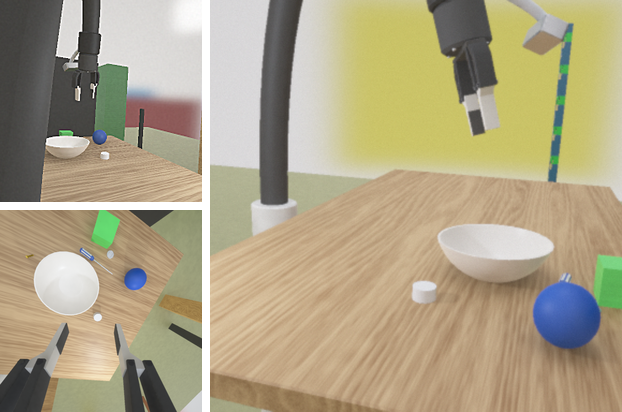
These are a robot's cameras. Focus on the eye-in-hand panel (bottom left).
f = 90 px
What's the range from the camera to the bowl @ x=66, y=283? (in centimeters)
28.0
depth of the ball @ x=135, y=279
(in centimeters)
25.9
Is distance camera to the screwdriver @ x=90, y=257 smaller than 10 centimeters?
no
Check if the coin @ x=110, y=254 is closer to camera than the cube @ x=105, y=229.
no
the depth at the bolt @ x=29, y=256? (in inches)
9.4
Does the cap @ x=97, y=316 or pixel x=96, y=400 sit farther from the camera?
pixel x=96, y=400
